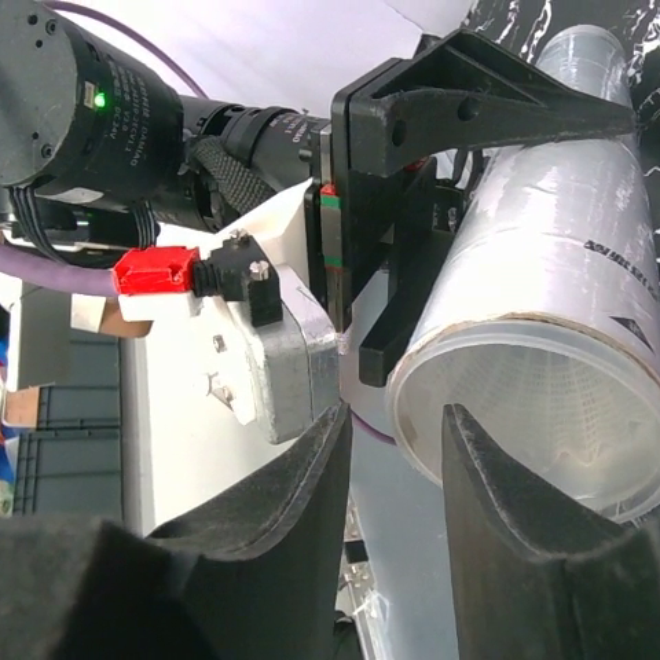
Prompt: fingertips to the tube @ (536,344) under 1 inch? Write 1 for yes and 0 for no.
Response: 0

